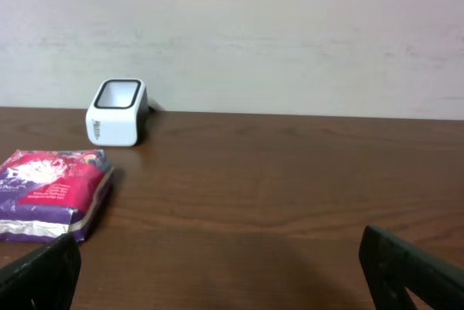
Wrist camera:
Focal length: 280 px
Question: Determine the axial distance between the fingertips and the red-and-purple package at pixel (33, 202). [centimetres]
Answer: 16.4

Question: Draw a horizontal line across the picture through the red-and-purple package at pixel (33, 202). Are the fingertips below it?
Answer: yes

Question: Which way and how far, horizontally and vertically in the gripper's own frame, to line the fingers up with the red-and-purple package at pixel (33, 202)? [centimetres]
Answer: 18.6 to the left and 9.2 down

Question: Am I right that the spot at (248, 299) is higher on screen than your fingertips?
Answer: no

